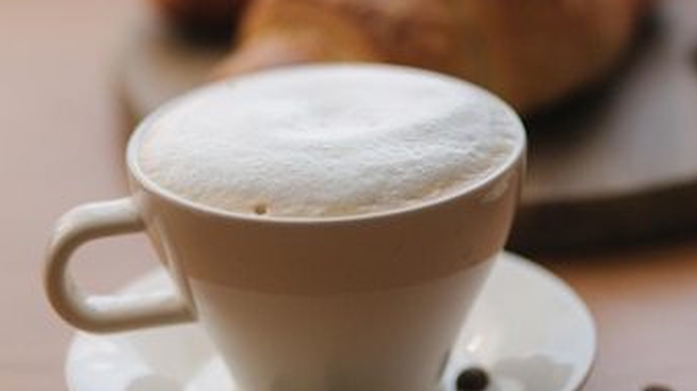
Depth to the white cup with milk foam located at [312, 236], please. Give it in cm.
about 58.8 cm

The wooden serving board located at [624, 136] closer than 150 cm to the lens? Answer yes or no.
yes

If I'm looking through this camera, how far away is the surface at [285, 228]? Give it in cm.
about 58.6 cm

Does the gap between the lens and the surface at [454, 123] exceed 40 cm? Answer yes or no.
yes

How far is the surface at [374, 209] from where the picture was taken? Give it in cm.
about 59.2 cm

